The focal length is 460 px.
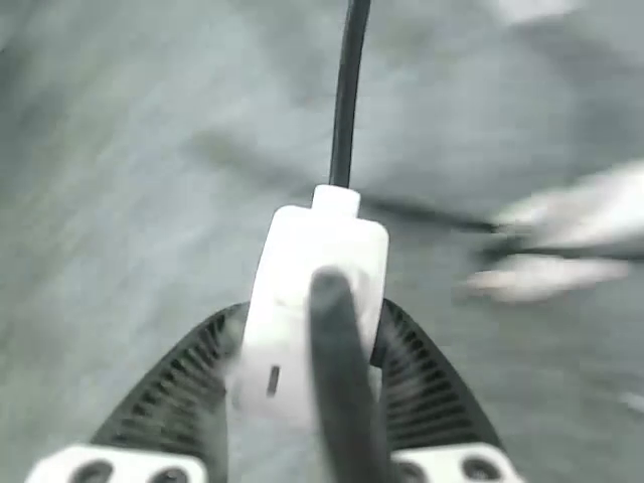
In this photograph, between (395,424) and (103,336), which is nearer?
(395,424)

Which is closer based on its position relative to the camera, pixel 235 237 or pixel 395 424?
pixel 395 424

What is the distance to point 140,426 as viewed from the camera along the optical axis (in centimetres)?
8.1

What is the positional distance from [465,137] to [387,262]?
0.063 m

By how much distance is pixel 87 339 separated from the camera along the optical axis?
190mm

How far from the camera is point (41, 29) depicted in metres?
0.210

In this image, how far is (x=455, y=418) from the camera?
0.283ft

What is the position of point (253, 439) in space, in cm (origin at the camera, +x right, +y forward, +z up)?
(-2.5, 18.0, -7.9)

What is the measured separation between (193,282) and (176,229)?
0.024 m

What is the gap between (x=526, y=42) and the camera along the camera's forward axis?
199 mm

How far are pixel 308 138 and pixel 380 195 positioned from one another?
0.131 feet

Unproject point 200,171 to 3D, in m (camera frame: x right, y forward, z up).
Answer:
(-0.050, 0.197, 0.028)

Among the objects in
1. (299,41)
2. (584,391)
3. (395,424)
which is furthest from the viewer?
(299,41)

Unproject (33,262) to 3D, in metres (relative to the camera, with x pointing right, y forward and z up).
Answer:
(-0.122, 0.197, -0.011)

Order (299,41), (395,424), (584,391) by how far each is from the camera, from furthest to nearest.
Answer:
(299,41) → (584,391) → (395,424)

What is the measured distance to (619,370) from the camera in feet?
0.588

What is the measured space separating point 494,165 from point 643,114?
0.221 ft

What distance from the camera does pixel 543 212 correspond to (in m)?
0.162

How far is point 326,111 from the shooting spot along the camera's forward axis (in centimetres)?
19.9

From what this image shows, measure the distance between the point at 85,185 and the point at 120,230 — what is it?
26mm

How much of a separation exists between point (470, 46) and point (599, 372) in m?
0.144

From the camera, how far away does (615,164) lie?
0.190 m
